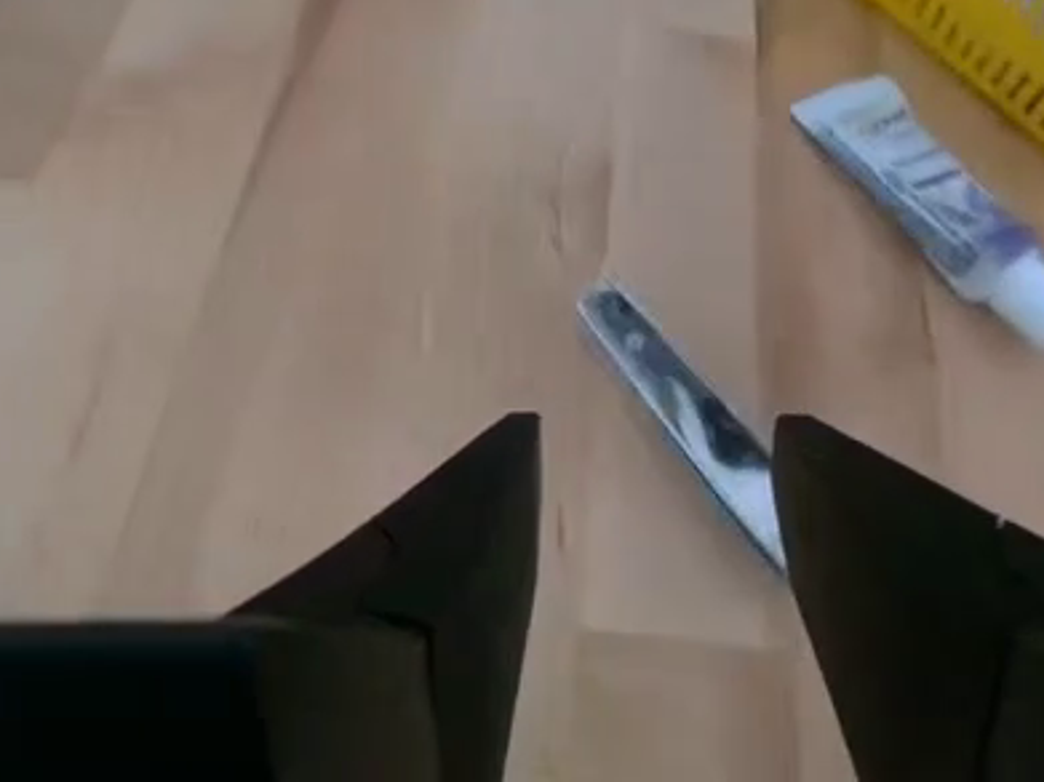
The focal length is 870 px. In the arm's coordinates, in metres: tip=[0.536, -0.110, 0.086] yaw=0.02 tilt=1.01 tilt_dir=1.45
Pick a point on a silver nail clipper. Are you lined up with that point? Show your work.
Silver nail clipper: at (716, 444)
Spot straight below the gripper: (545, 643)
Gap right in the image ≈ 0.035 m
Gap up in the image ≈ 0.041 m
Image right, in the arm's axes = (cos(yaw), sin(yaw)) = (cos(0.02), sin(0.02)) = (1.000, 0.020)
Image up, in the arm's axes = (-sin(yaw), cos(yaw)) = (-0.020, 1.000)
Move = gap right × image right + gap up × image up = 0.035 × (1.000, 0.020) + 0.041 × (-0.020, 1.000) = (0.034, 0.042) m
New position = tip + move = (0.536, -0.110) + (0.034, 0.042) = (0.570, -0.068) m
Distance to move = √(0.034² + 0.042²) = 0.054 m
Lined up (within 0.02 m)? 0.054 ≥ 0.02, so no
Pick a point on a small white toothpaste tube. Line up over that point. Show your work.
Small white toothpaste tube: at (983, 249)
Spot straight below the gripper: (545, 643)
Gap right in the image ≈ 0.113 m
Gap up in the image ≈ 0.104 m
Image right, in the arm's axes = (cos(yaw), sin(yaw)) = (cos(0.02), sin(0.02)) = (1.000, 0.020)
Image up, in the arm's axes = (-sin(yaw), cos(yaw)) = (-0.020, 1.000)
Move = gap right × image right + gap up × image up = 0.113 × (1.000, 0.020) + 0.104 × (-0.020, 1.000) = (0.111, 0.106) m
New position = tip + move = (0.536, -0.110) + (0.111, 0.106) = (0.647, -0.004) m
Distance to move = √(0.111² + 0.106²) = 0.153 m
Lined up before the move (within 0.02 m)? 0.153 ≥ 0.02, so no
